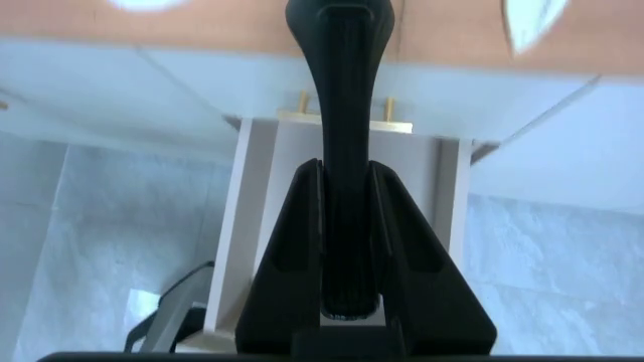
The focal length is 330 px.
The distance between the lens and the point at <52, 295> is 1128 millimeters.
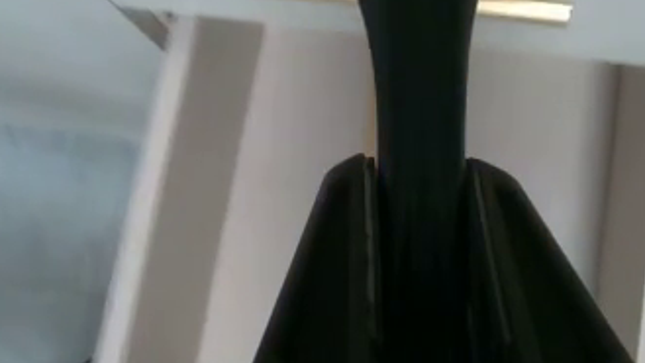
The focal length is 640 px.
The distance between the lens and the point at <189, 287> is 536 millimeters.
